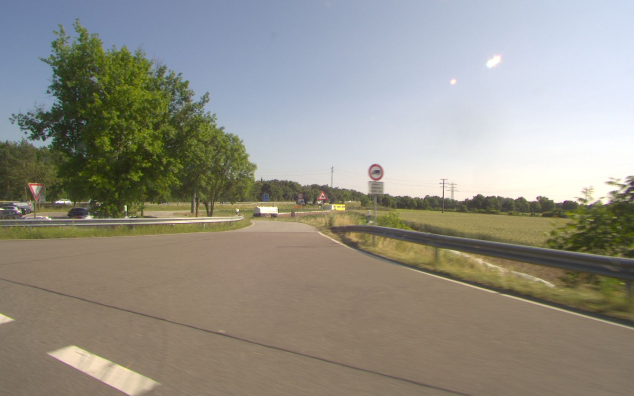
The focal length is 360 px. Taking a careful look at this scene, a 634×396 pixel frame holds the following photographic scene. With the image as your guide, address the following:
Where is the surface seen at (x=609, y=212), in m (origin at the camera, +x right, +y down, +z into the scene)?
(7.90, 0.38, 10.06)

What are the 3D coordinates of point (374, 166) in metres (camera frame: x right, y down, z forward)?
(2.04, -1.06, 12.94)

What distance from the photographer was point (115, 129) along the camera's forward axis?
17.3 meters

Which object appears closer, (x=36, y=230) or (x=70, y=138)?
(x=36, y=230)

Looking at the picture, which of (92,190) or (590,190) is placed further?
(92,190)

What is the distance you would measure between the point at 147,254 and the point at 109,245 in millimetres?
3266

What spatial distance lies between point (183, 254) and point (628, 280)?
958cm

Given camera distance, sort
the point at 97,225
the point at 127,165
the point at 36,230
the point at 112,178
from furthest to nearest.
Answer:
1. the point at 127,165
2. the point at 112,178
3. the point at 97,225
4. the point at 36,230

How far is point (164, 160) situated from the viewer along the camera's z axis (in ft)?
65.2

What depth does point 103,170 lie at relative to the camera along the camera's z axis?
63.0ft

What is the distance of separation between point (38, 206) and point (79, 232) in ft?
233

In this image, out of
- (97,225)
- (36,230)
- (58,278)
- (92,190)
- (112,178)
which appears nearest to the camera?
(58,278)

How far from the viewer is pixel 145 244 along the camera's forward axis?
12.7 m

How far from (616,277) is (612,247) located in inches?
243

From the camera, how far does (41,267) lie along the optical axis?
311 inches

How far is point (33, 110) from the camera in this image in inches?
648

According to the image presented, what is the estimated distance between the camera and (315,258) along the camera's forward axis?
32.1ft

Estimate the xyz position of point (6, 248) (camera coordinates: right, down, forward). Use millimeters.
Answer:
(-9777, 1536, 11111)

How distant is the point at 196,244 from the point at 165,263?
4127 mm

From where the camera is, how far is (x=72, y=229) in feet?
51.2

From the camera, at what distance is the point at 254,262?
9011 mm

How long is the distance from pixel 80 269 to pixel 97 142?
1073 cm

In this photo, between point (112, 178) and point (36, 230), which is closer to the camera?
point (36, 230)
